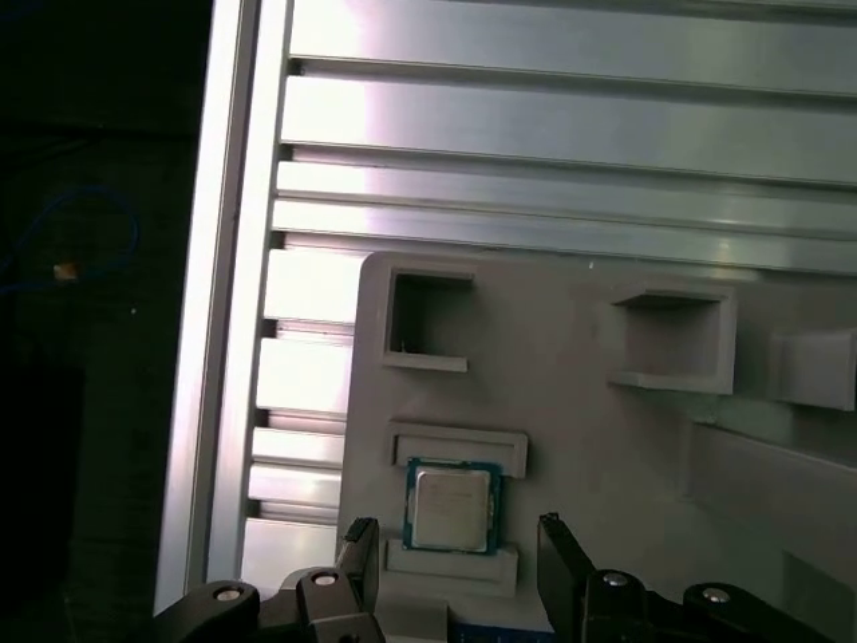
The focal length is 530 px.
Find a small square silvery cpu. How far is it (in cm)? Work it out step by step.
Pixel: (453, 496)
Endpoints: (406, 503), (498, 509)
Apparent span = √((498 − 406)² + (509 − 503)²) = 92 px
Physical span ≈ 3.7 cm
Depth = focal length × physical span / apparent span = 530 × 3.7 / 92 = 21.3 cm
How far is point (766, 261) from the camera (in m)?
0.231
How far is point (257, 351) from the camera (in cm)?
23.7
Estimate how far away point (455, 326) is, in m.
0.227
